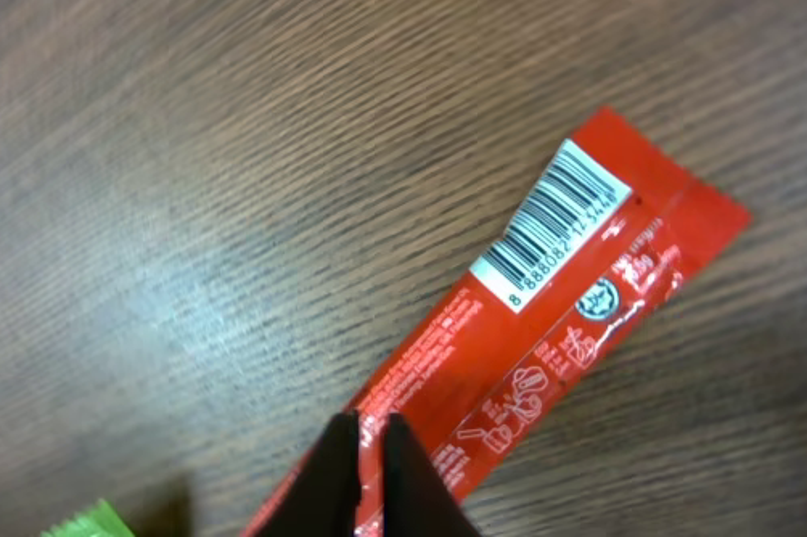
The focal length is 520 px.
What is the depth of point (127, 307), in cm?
13.9
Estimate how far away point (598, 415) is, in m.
0.10
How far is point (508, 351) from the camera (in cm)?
10.6
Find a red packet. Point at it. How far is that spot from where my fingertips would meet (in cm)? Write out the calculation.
Where the fingertips would meet: at (368, 437), depth ~ 9.5 cm
Red packet: at (622, 224), depth ~ 10.1 cm
Ahead = object depth - fingertip depth = 10.1 - 9.5 = 0.6 cm
Right of the fingertips ~ 4.9 cm
Down from the fingertips ~ -3.9 cm
Total distance = sqrt(ahead**2 + right**2 + down**2) = sqrt(0.6**2 + 4.9**2 + (-3.9)**2) = 6.3 cm
